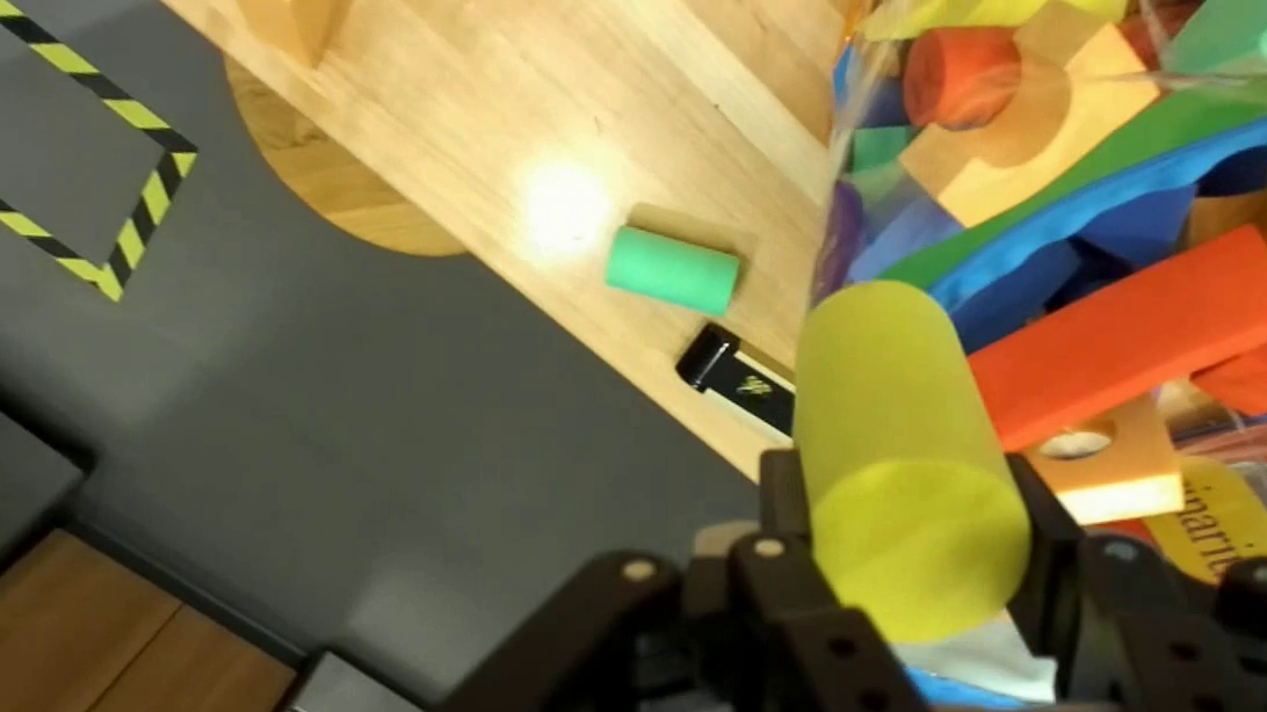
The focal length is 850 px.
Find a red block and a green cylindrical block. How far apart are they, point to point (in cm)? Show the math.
Red block: pixel (1193, 311), depth: about 31.6 cm
Green cylindrical block: pixel (682, 274), depth: about 48.9 cm
Offset across the image: about 20.6 cm
Depth offset = 48.9 - 31.6 = 17.3 cm
Total distance = sqrt(offset across the image^2 + depth offset^2) = sqrt(20.6^2 + 17.3^2) = 26.9 cm
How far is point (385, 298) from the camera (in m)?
1.69
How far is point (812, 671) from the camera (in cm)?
9.1
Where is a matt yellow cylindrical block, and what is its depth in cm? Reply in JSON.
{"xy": [920, 525], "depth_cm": 13.8}
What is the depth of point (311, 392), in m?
1.83
